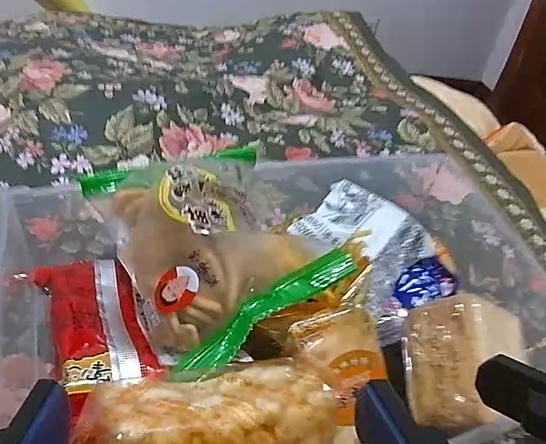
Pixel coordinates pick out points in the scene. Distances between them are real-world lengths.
The straight-line distance between the spot at (266,191) and the spot at (508,399) is 0.15 m.
The spot at (489,6) sits deeper in the scene than the spot at (330,151), by 1.44 m.
The distance from the camera to the spot at (416,57) exceeds that to the spot at (173,272) by 1.72 m.
As the crow flies, the spot at (330,151) to the spot at (489,6) is 2.01 m.
